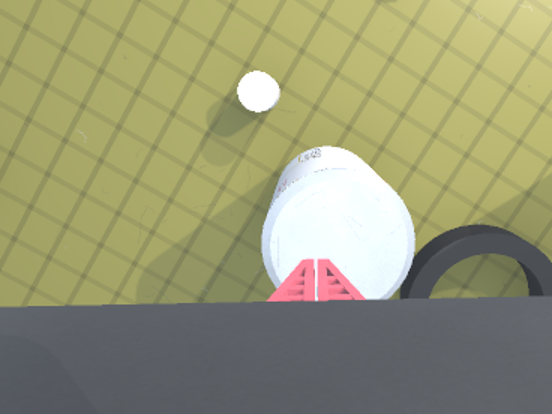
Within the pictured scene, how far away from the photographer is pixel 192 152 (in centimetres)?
33.4

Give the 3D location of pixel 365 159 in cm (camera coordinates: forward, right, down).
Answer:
(32.9, 5.8, -3.1)

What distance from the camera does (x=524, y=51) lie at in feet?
1.017

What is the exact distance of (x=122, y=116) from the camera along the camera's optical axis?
1.090ft

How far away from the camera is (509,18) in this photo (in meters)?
0.307

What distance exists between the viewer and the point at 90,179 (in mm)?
341

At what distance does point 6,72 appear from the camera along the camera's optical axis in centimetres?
33.1

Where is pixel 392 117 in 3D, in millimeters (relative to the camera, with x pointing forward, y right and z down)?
(323, 74, -57)

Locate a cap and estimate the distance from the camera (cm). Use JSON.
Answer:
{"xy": [258, 92], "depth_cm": 29.3}

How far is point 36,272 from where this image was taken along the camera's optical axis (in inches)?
14.00

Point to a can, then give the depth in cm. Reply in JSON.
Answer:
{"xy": [338, 222], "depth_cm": 21.3}

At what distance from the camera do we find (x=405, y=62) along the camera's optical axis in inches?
12.42

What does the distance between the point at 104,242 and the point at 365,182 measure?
20.6cm
